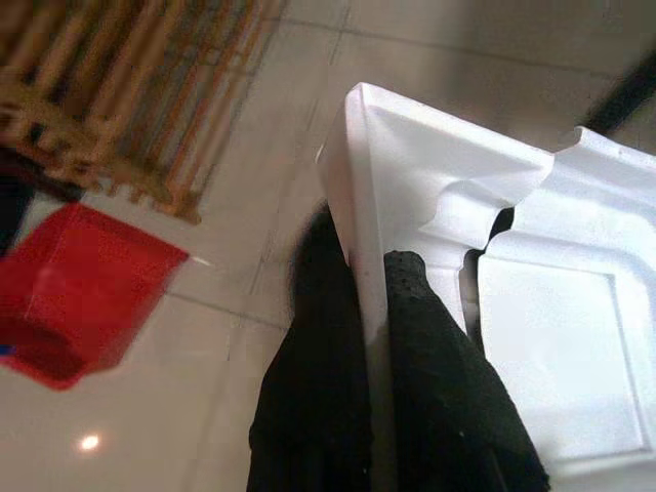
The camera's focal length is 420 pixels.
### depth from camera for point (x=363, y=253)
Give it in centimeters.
7.2

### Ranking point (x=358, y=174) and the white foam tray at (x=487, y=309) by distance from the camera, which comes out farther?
white foam tray at (x=487, y=309)

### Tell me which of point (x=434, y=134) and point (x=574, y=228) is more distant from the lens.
point (x=574, y=228)

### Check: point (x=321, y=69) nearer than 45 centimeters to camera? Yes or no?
no

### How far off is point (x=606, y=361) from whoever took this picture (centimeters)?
15.9

